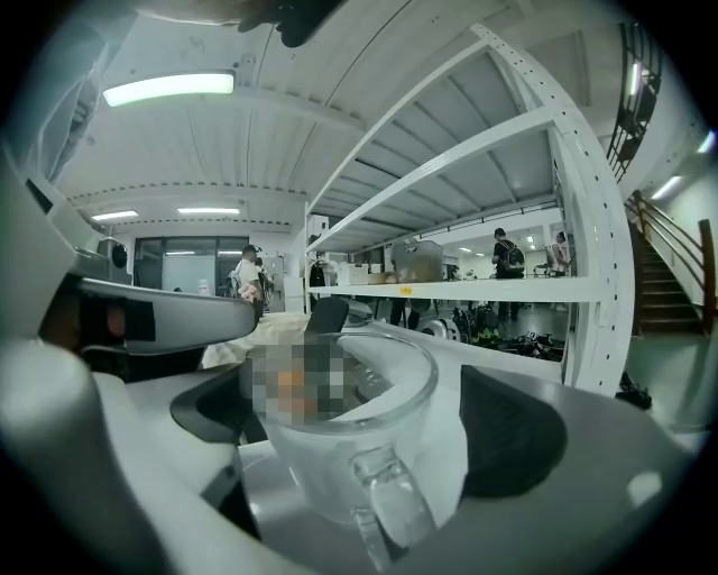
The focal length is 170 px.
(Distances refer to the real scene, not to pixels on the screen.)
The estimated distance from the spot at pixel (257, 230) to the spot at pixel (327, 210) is 364 cm.
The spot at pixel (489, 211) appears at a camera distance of 76 cm.
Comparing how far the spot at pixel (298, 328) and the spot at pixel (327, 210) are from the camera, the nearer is the spot at pixel (298, 328).
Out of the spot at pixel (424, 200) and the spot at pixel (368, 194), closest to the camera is the spot at pixel (424, 200).
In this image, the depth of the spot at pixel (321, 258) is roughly 506 cm.
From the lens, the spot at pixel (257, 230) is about 423 cm away.
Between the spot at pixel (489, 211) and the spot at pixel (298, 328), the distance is 152 cm.
